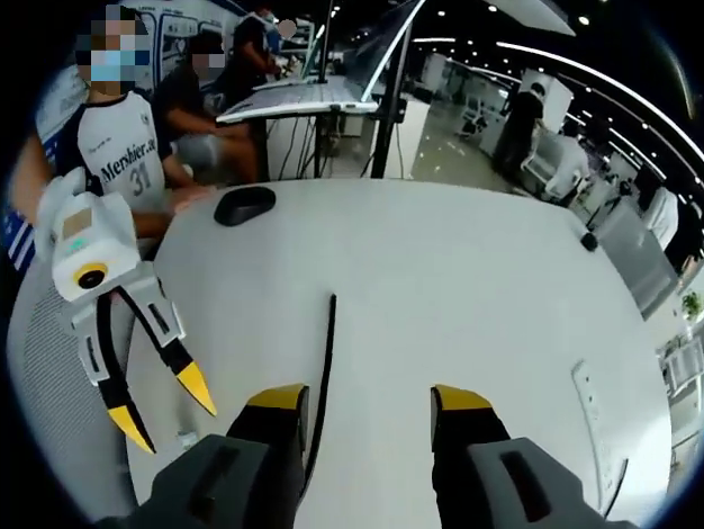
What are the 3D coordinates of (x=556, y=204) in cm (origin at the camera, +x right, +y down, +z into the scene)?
(218.2, -67.7, 180.2)

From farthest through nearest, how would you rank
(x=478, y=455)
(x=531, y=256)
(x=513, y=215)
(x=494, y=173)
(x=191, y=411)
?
(x=494, y=173)
(x=513, y=215)
(x=531, y=256)
(x=191, y=411)
(x=478, y=455)

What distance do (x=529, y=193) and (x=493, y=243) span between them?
265.1 cm

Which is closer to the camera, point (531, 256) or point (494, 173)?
point (531, 256)

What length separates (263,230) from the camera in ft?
1.046

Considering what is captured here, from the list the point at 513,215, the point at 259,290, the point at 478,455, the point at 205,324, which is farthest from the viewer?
the point at 513,215

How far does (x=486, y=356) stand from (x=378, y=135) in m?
0.515

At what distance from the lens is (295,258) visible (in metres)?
0.291

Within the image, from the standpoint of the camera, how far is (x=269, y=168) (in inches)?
67.00

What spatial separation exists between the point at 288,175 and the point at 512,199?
164.4cm

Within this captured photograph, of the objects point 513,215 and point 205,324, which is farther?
point 513,215

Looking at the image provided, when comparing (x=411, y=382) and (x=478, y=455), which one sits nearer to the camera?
(x=478, y=455)

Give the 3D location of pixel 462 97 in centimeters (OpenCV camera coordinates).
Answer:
(220.8, -345.5, 359.8)

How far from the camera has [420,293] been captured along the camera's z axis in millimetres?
276

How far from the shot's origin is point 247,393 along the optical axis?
0.179 m

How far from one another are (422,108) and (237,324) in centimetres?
186.7

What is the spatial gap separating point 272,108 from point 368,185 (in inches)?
8.83

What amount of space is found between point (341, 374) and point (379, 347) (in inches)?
1.88

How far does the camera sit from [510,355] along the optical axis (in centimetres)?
22.7

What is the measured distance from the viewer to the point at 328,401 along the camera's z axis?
185 mm

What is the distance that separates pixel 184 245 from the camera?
28.4 cm

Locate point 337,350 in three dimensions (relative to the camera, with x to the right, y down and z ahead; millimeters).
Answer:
(-14, 83, 219)

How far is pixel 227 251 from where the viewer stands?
28.6cm
